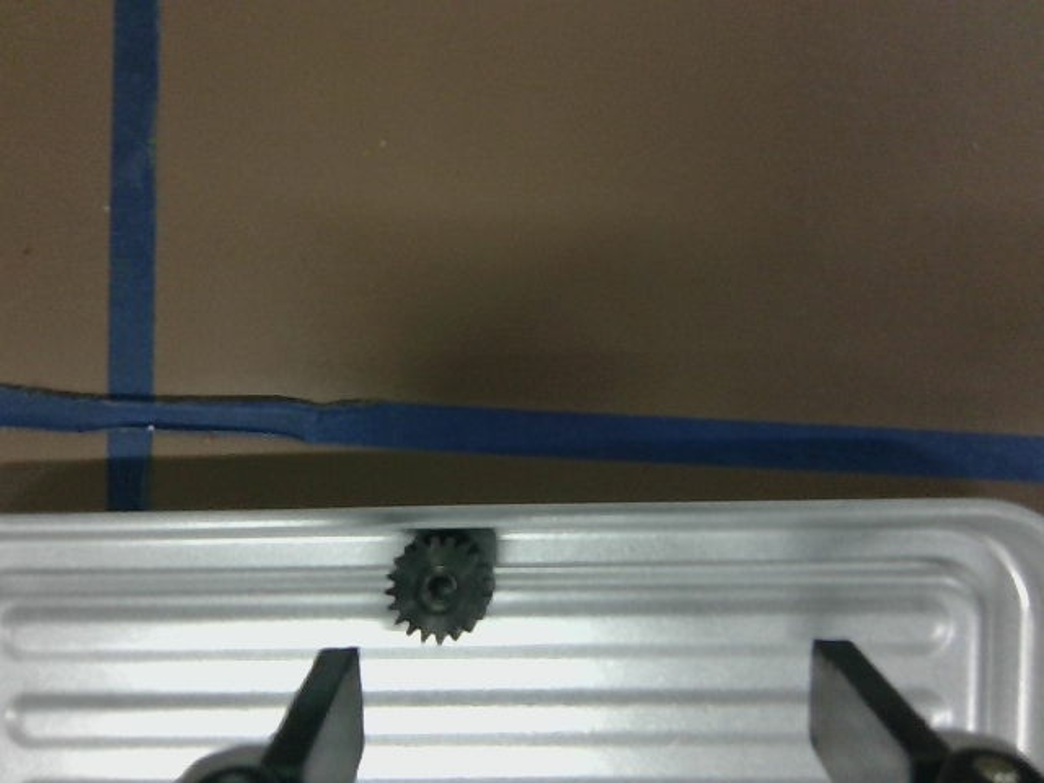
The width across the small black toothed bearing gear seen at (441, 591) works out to 2.0 centimetres.
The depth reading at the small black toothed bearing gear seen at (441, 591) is 15.7 centimetres.
